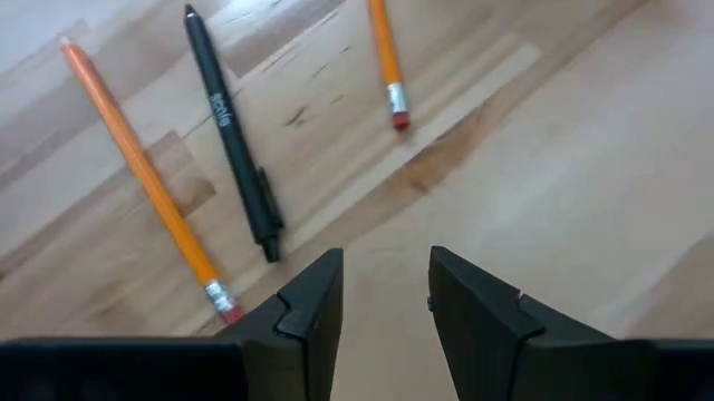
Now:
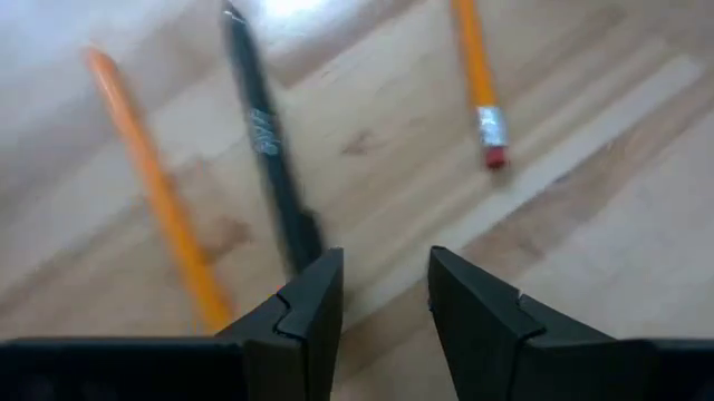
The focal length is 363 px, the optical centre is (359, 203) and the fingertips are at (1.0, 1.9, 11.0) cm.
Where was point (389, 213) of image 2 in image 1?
[320, 167]
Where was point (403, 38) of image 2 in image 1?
[331, 34]
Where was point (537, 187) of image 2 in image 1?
[425, 142]
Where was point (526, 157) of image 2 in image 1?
[420, 120]
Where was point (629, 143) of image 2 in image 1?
[490, 108]
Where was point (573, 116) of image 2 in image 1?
[454, 89]
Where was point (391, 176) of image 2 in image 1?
[322, 140]
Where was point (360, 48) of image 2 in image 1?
[299, 42]
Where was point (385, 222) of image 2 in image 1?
[317, 174]
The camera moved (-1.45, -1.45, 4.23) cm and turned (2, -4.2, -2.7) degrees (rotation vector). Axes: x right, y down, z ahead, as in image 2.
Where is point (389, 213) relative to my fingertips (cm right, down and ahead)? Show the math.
Same point in image 1: (320, 167)
Lens distortion: small
With the camera's turn undone = (320, 167) rotated by (-2, 4.2, 2.7) degrees = (348, 179)
Disparity in x = 348 − 389 = -41 px
Pixels from centre = 348 − 359 = -11 px
Depth = (focal length × move right − pixels from centre × move ahead) / disparity = (363 × (-1.45) − (-11) × 4.23) / (-41) = (-526.35 − (-46.53)) / (-41) = -479.82 / (-41) = 11.7 cm
Right of the camera = (x − centre x) × depth / focal length = (389 − 359) × 11.7 / 363 = 1.0 cm
Down from the camera = (y − centre y) × depth / focal length = (213 − 203) × 11.7 / 363 = 0.3 cm
Offset = (right, down, depth) − fingertips = (1.0, 0.3, 11.7) − (1.0, 1.9, 11.0) = (0.0, -1.6, 0.7) cm
Would the fingertips close on that exact spot? maybe
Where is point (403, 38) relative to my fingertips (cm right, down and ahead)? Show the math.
Same point in image 1: (331, 34)
Lens distortion: small
With the camera's turn undone = (331, 34) rotated by (-2, 4.2, 2.7) degrees = (365, 49)
Disparity in x = 365 − 403 = -38 px
Pixels from centre = 365 − 359 = 6 px
Depth = (focal length × move right − pixels from centre × move ahead) / disparity = (363 × (-1.45) − 6 × 4.23) / (-38) = (-526.35 − 25.38) / (-38) = -551.73 / (-38) = 14.5 cm
Right of the camera = (x − centre x) × depth / focal length = (403 − 359) × 14.5 / 363 = 1.8 cm
Down from the camera = (y − centre y) × depth / focal length = (38 − 203) × 14.5 / 363 = -6.6 cm
Offset = (right, down, depth) − fingertips = (1.8, -6.6, 14.5) − (1.0, 1.9, 11.0) = (0.8, -8.5, 3.5) cm
Would the fingertips close on that exact spot? no
